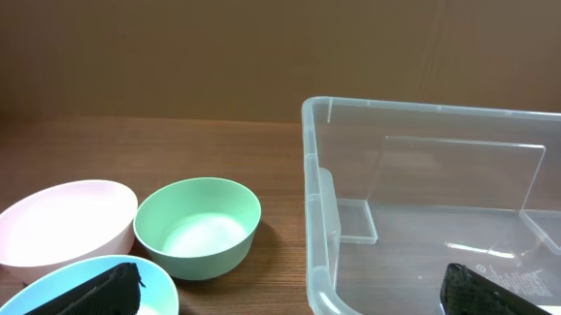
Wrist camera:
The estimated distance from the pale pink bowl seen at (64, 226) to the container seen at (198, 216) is 0.135 meters.
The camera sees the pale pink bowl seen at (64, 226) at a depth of 0.325 meters.
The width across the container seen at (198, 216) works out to 0.114 meters.
